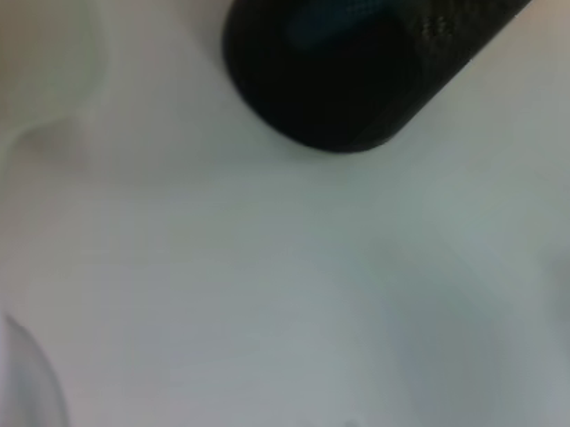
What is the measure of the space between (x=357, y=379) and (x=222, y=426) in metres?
0.049

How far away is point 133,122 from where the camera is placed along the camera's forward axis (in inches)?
11.26

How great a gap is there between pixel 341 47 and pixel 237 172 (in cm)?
5.8

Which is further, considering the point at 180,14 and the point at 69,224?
the point at 180,14

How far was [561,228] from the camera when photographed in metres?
0.334

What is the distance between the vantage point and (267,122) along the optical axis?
30.4 cm

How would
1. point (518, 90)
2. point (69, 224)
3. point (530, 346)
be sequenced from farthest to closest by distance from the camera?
point (518, 90) > point (530, 346) > point (69, 224)

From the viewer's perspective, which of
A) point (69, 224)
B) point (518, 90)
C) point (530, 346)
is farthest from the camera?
point (518, 90)

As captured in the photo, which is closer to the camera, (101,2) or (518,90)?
(101,2)

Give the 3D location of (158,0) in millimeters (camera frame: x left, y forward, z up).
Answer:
(45, 309, 77)

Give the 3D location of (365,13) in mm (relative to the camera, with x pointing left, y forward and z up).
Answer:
(-24, 249, 59)

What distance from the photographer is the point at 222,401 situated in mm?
259

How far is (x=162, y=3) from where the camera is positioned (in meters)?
0.309

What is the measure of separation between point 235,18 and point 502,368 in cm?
15.7

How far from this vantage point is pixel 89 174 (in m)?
0.273

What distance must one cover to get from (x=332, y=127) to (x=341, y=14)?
0.051 meters

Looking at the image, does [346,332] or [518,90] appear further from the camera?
[518,90]

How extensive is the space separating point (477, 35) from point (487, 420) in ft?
0.431

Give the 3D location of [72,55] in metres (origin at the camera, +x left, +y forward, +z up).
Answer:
(0.058, 0.237, 0.043)

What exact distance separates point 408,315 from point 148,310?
0.091 m

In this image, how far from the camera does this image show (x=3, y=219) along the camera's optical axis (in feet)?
0.847

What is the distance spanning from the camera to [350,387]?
0.276 metres

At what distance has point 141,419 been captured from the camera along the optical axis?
0.818 feet
